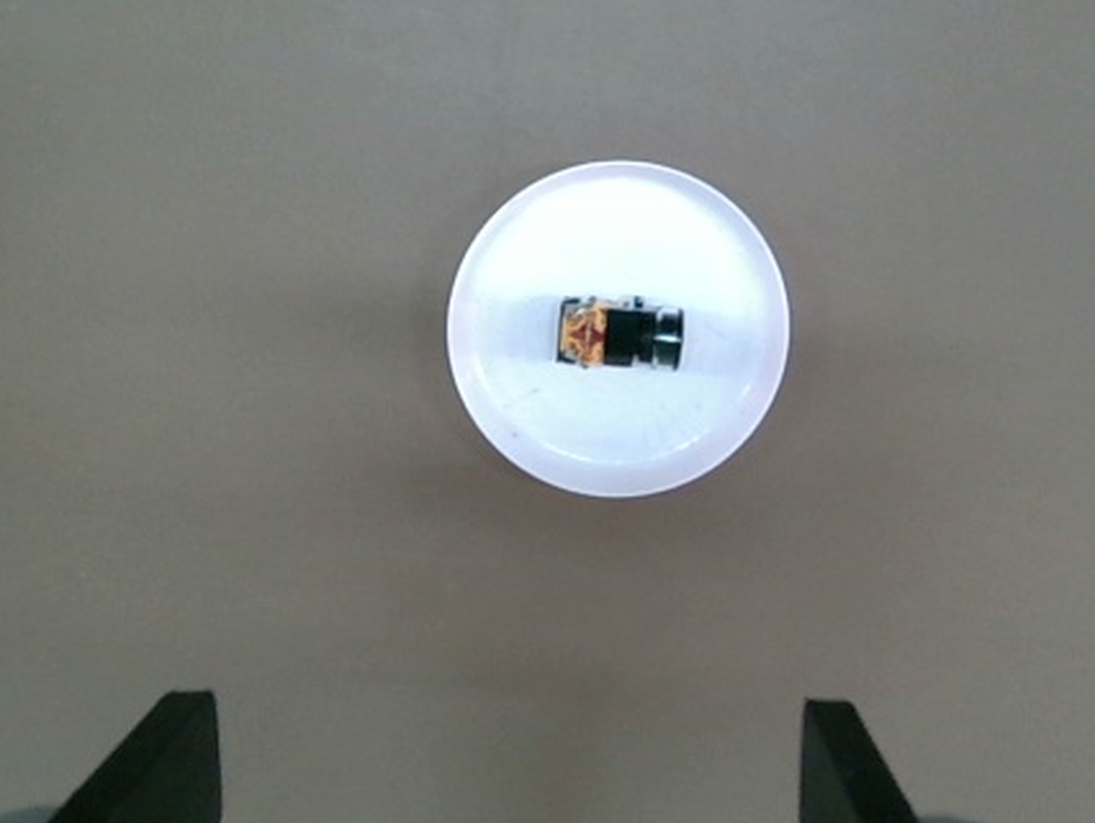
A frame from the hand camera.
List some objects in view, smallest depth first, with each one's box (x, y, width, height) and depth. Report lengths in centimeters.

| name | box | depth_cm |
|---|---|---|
| black and orange battery | [555, 296, 129, 74] | 52.7 |
| white round plate | [447, 162, 342, 334] | 54.1 |

